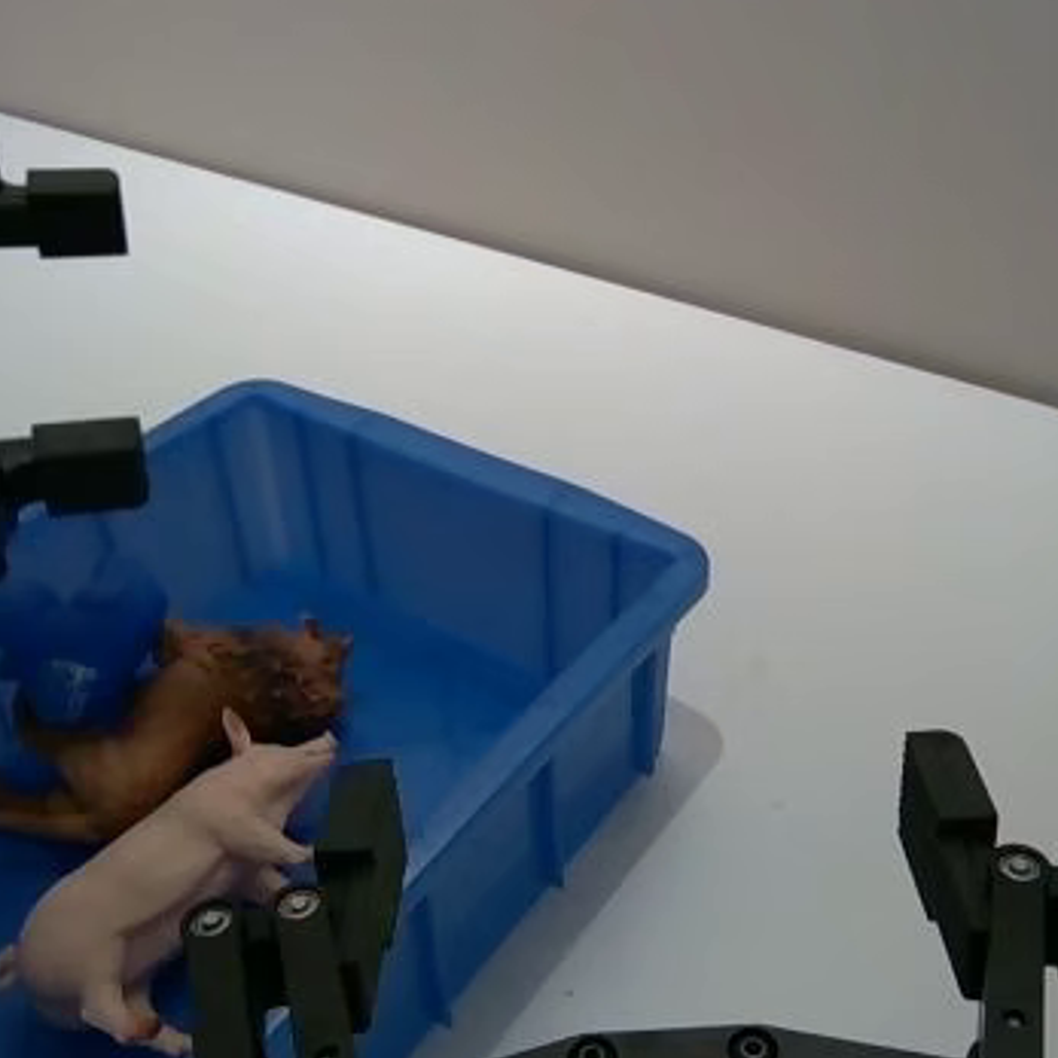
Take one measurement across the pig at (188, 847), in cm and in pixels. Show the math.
Real span ≈ 8.1 cm
Edges: (77, 1024), (256, 741)
Span in the image = √((256 - 77)² + (1024 - 741)²) = 335 px
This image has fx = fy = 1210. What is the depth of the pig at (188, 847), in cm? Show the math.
Depth = focal length × real span / span in the image = 1210 × 8.1 / 335 = 29.3 cm
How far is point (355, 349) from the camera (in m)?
0.564
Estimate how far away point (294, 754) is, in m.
0.321
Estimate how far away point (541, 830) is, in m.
0.300
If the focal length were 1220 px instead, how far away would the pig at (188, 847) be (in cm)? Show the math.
Depth = focal length × real span / span in the image = 1220 × 8.1 / 335 = 29.5 cm
